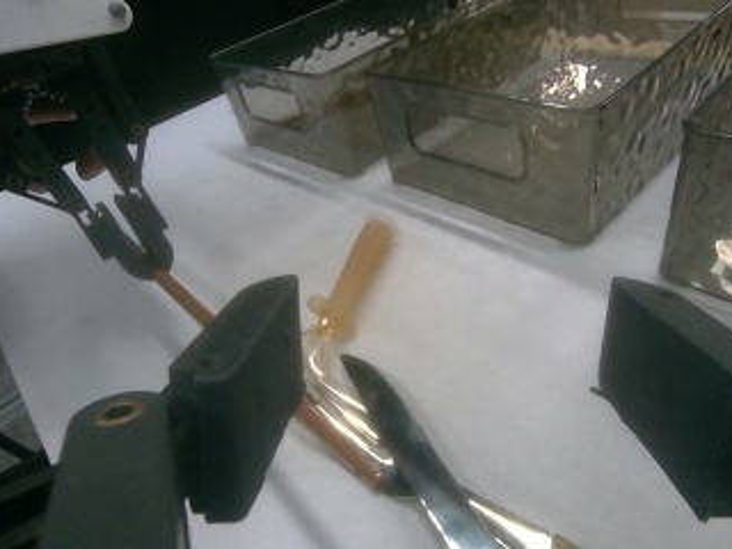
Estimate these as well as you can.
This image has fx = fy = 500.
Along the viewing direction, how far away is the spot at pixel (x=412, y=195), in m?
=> around 0.328m
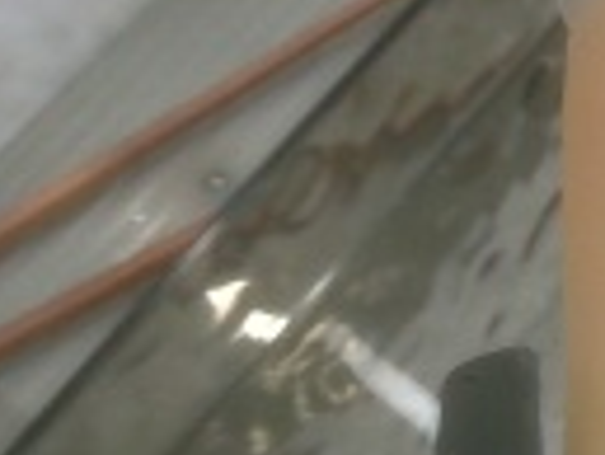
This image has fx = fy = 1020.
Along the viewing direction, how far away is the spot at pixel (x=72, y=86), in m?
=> around 0.347m
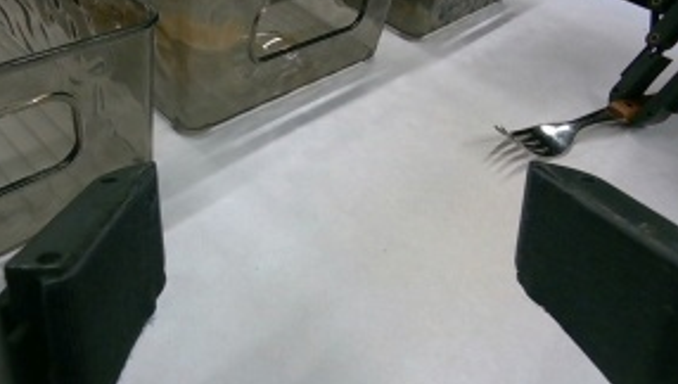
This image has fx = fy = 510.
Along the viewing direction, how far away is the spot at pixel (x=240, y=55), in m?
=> around 0.226m
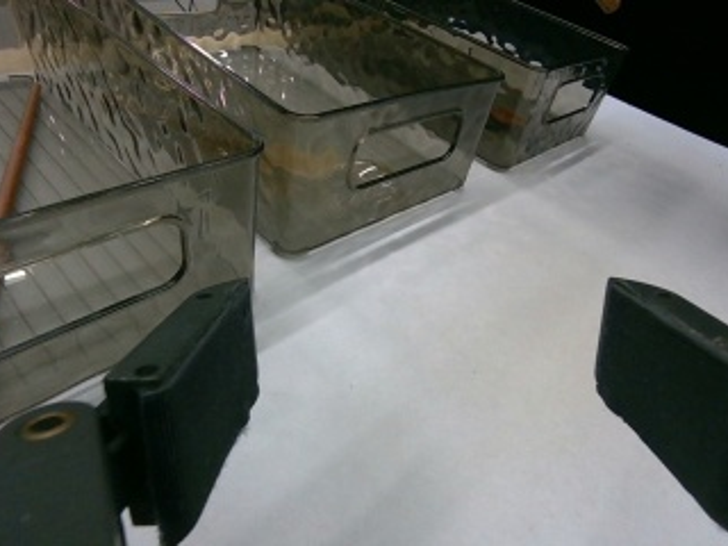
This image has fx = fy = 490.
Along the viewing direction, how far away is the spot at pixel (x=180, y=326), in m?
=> around 0.080m
